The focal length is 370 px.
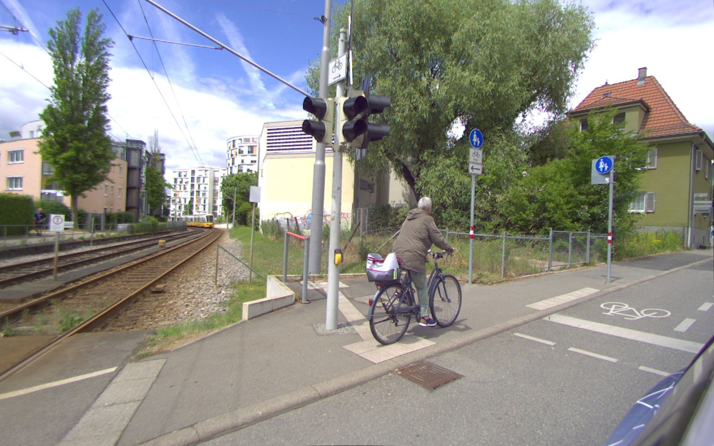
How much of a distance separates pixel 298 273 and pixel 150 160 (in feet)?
268

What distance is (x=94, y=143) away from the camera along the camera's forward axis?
3235 cm

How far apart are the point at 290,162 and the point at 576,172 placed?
22817 mm

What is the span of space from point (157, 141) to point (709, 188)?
75.9 m

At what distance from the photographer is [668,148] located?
23.5 m

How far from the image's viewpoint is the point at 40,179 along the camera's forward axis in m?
36.5

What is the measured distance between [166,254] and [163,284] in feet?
31.2

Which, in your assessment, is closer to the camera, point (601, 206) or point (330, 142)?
point (330, 142)

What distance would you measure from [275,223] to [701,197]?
2829 centimetres

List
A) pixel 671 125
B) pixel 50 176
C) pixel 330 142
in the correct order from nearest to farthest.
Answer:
pixel 330 142
pixel 671 125
pixel 50 176

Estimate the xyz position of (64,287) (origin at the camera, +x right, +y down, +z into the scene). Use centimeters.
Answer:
(-699, 161, 898)

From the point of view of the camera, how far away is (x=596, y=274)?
995 cm

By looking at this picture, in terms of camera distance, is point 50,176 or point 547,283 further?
point 50,176

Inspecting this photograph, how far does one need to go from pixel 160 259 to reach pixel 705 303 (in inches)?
690

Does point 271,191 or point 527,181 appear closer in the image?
point 527,181

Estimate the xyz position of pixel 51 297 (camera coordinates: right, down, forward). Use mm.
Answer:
(-6075, 1529, 7468)

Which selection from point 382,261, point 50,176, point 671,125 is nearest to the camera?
point 382,261

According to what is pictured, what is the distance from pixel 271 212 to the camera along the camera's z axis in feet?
109

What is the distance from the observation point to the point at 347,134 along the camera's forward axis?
4651 millimetres

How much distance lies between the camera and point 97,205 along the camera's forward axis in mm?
41761

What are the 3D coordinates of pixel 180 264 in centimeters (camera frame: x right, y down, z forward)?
(-630, 163, 1354)

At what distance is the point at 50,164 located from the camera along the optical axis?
108 ft

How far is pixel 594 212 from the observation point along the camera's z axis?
14.3 m
